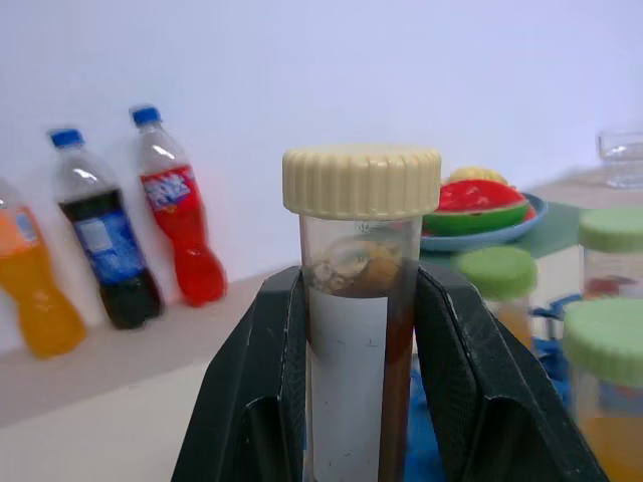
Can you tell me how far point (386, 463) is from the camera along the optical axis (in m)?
0.10

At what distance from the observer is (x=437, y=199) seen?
0.08m

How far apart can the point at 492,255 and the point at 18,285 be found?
1.628 ft

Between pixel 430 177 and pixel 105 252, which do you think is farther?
pixel 105 252

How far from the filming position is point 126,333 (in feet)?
1.56

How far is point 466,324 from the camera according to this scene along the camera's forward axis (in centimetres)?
6.9

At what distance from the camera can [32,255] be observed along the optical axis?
0.44 metres

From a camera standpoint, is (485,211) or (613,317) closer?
(613,317)

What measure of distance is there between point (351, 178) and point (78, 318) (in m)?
0.53

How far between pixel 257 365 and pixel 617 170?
756 mm

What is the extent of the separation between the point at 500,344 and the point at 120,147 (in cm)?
51.3

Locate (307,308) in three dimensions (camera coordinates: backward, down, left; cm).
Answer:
(-9.0, 1.5, 0.3)

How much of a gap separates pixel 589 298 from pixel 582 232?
39 millimetres

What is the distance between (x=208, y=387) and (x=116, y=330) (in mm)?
498

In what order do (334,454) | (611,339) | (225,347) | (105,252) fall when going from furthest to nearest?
(105,252)
(611,339)
(334,454)
(225,347)

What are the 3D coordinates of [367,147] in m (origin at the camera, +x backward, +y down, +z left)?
(-0.085, -0.020, -0.010)

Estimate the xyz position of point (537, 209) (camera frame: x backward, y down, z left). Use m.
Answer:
(-0.525, -0.043, -0.287)

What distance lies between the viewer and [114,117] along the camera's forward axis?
466mm

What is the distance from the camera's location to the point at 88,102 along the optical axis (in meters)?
0.45

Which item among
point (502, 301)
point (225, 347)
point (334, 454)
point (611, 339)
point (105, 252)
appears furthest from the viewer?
point (105, 252)

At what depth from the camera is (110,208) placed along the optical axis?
452 millimetres

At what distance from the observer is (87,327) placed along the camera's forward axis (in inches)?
20.11

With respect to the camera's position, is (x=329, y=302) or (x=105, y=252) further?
(x=105, y=252)
